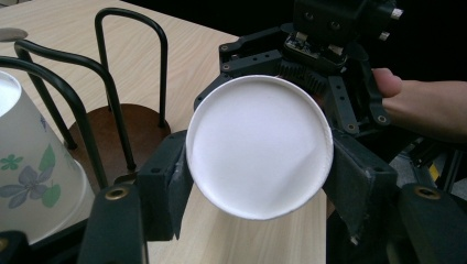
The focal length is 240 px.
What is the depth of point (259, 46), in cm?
19.4
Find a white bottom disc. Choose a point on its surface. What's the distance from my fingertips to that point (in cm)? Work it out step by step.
Where the fingertips would meet: at (254, 148), depth ≈ 11.4 cm
White bottom disc: at (259, 145), depth ≈ 8.7 cm
Forward = object depth - fingertip depth = 8.7 - 11.4 = -2.7 cm
Right of the fingertips ≈ 0.0 cm
Down from the fingertips ≈ -0.3 cm
Distance = √(forward² + right² + down²) = √((-2.7)² + 0.0² + (-0.3)²) = 2.7 cm
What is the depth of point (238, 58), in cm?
19.0
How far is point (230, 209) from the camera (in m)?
0.083
